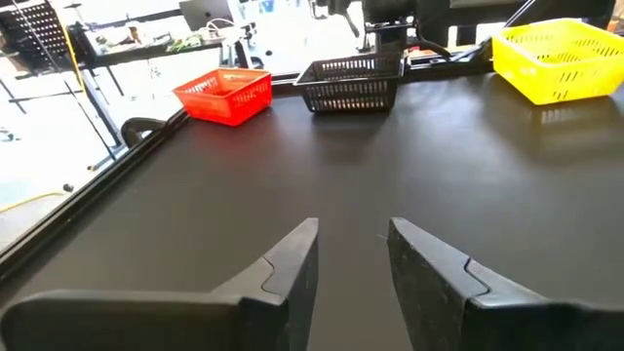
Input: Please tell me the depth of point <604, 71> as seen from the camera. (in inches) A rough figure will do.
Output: Approx. 14in.
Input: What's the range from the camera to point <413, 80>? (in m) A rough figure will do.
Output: Approx. 0.53m.
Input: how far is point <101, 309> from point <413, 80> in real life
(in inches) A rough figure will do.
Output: Approx. 22in.
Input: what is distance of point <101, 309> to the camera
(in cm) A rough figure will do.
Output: Approx. 4cm.
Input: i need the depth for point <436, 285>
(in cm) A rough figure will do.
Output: Approx. 7cm.
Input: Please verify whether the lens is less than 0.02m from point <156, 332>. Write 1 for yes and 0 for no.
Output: 0
